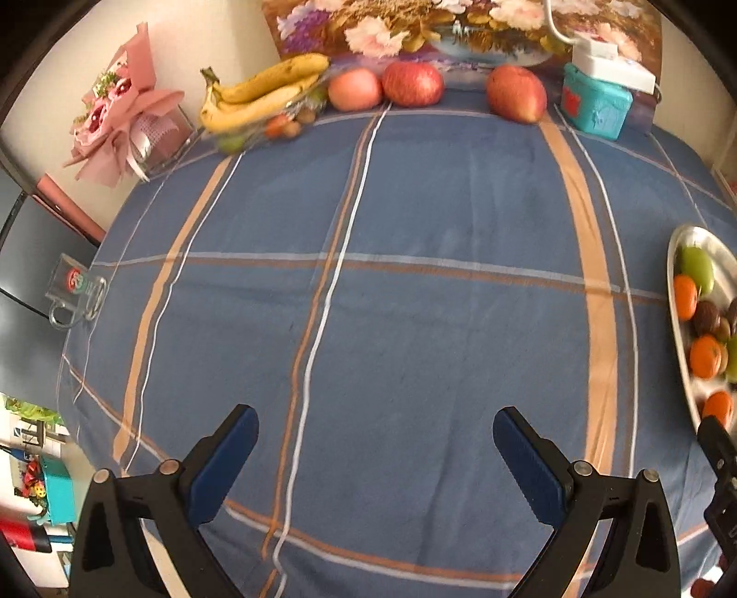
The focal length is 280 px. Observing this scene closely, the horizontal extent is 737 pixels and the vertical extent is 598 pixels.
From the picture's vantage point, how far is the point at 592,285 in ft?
0.551

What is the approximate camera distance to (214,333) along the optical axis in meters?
0.225

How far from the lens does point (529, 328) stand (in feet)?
0.561

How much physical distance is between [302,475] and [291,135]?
14.96 inches

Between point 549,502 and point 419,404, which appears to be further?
point 419,404

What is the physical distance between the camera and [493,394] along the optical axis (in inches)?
6.39

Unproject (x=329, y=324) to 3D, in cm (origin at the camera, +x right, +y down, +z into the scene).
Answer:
(-3.1, 0.1, 20.3)

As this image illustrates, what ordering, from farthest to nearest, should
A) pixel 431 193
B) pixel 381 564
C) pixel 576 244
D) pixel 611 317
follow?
pixel 431 193
pixel 576 244
pixel 611 317
pixel 381 564

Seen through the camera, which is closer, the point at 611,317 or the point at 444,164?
the point at 611,317

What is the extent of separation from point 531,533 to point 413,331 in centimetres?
16.2

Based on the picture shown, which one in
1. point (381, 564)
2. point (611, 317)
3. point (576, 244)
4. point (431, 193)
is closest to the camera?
point (381, 564)

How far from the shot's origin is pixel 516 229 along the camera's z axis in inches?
7.75

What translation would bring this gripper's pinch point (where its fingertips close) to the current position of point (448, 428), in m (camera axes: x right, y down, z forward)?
(0.047, 0.029, 0.031)

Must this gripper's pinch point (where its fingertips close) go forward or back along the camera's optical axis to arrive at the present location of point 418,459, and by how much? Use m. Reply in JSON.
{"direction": "forward", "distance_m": 0.028}

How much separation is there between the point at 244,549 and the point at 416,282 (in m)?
0.248

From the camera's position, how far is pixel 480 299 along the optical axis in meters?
0.185

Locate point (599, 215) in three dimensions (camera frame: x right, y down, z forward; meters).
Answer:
(0.202, -0.097, 0.180)

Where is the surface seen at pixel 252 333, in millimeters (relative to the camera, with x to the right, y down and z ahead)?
(-98, 8, 215)

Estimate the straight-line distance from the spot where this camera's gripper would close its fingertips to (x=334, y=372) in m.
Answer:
0.065

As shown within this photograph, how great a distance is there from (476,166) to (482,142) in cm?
4.4

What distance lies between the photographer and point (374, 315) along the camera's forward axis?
7.80 inches

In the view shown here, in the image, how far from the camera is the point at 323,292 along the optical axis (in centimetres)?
21.4

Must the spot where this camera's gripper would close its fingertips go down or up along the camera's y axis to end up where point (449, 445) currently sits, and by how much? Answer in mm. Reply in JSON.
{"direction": "down", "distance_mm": 40}

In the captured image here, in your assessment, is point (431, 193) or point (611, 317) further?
point (431, 193)

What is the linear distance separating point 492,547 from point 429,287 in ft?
0.606

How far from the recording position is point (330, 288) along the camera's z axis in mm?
214

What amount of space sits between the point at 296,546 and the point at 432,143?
37.6 cm
